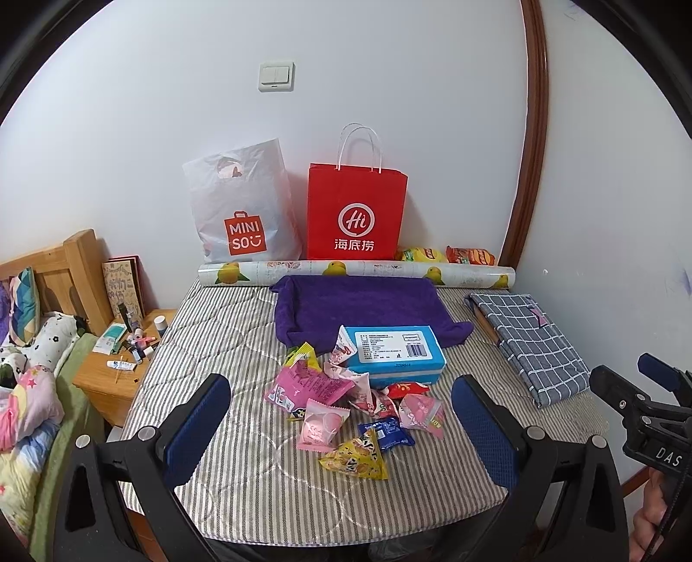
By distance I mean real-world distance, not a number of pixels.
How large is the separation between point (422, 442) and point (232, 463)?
25.8cm

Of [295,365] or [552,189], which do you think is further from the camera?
[552,189]

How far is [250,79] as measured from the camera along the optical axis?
471mm

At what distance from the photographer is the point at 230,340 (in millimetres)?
464

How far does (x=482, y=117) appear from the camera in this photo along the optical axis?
573 mm

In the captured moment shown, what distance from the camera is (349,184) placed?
0.552 metres

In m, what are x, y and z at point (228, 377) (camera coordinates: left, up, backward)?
(0.184, -0.127, -0.393)

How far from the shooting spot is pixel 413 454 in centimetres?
30.7

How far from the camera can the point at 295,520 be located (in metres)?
0.222

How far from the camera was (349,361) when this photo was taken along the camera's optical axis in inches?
14.65

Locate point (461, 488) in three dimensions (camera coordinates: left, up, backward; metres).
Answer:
(-0.158, -0.248, -0.258)

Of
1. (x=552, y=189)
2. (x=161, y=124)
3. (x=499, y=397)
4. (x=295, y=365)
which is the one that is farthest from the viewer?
(x=552, y=189)

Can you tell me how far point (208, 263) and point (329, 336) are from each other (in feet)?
1.247

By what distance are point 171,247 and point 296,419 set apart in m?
0.666

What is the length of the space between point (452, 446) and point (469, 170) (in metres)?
0.737

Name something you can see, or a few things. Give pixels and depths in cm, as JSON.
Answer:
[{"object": "yellow packet", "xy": [357, 456], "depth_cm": 25.9}, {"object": "purple cloth tray", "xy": [359, 309], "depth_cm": 57.0}, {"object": "folded checked cloth", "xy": [528, 342], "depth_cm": 46.9}, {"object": "red paper bag", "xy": [357, 216], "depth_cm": 59.8}, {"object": "striped table", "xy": [242, 476], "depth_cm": 26.1}, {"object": "patterned roll", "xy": [355, 273], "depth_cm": 62.0}]

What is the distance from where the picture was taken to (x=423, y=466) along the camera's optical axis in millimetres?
290

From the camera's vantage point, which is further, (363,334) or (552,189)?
(552,189)
